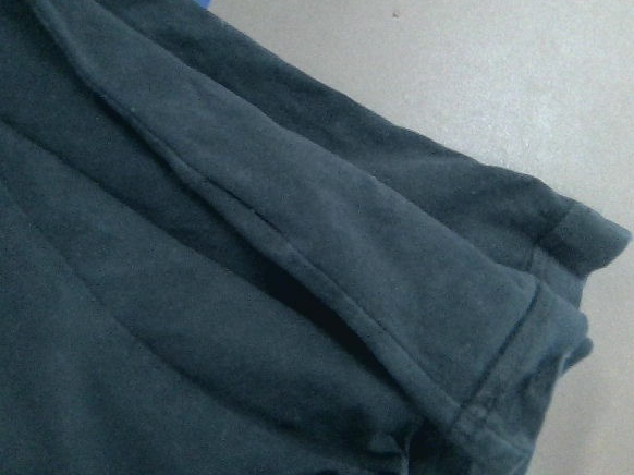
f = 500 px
The camera is separated from pixel (372, 26) by 7.9 in.
The range from the camera to pixel (561, 211) is 7.3 in.
Pixel (11, 72) is at a depth of 6.7 in.
